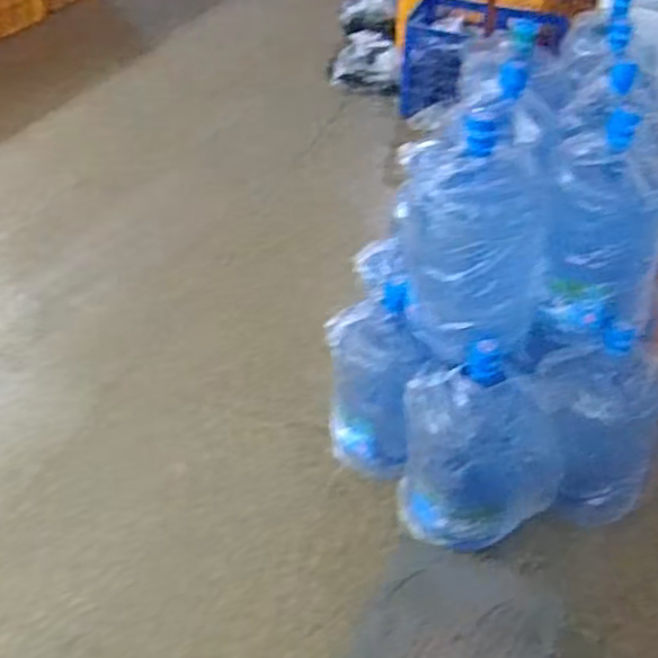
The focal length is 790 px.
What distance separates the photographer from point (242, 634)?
158.8 cm

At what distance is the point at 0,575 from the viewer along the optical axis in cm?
173.3

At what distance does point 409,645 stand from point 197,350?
1.179 metres

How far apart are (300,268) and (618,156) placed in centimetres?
116.6

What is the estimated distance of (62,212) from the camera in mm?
2812

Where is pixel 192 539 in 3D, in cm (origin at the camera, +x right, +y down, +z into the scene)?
(-27.3, 43.8, 178.0)

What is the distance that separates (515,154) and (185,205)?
158.0 cm

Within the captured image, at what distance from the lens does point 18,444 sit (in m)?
2.000

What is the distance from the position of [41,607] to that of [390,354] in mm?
818

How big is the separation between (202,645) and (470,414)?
661 millimetres

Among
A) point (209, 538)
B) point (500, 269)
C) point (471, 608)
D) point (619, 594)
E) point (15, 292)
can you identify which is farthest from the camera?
point (15, 292)

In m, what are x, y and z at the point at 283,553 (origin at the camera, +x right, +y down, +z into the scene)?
(-0.082, 0.459, 1.705)

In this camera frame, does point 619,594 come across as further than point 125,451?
No

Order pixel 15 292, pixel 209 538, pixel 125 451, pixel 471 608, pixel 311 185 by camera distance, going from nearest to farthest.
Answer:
pixel 471 608, pixel 209 538, pixel 125 451, pixel 15 292, pixel 311 185

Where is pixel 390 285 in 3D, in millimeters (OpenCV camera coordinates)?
(135, -94, 1687)

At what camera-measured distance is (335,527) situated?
1777 millimetres

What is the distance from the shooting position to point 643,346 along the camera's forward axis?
155.3cm

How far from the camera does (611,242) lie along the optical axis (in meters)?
1.450

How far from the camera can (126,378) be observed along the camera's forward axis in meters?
2.161

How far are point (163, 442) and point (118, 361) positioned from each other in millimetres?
325

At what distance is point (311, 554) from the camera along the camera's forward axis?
5.558ft

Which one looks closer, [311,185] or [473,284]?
[473,284]

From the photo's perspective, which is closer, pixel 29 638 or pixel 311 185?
pixel 29 638
